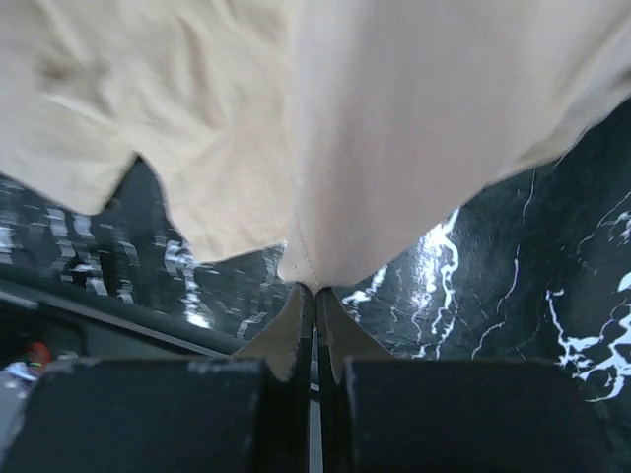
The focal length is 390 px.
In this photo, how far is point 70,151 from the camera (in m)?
0.33

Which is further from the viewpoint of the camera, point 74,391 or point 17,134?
point 17,134

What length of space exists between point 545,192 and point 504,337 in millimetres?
112

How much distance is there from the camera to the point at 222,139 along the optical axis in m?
0.30

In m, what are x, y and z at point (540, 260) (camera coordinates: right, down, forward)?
(0.152, 0.014, 0.263)

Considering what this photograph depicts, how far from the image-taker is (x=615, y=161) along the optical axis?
231 millimetres

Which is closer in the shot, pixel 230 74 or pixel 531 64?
pixel 531 64

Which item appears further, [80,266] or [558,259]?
[80,266]

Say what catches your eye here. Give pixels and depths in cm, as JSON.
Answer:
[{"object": "tan cloth", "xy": [414, 138], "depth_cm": 23.5}]

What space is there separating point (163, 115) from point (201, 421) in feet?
1.00

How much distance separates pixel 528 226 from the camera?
10.17 inches

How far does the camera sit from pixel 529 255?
0.868 feet

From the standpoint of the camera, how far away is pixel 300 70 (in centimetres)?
25.3

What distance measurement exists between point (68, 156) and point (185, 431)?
374 millimetres

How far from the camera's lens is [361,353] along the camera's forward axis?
0.264 ft

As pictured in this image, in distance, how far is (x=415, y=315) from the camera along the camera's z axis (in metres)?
0.31

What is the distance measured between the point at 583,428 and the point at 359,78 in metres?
0.23

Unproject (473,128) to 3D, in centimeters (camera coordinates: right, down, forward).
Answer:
(9.5, -6.9, 23.6)
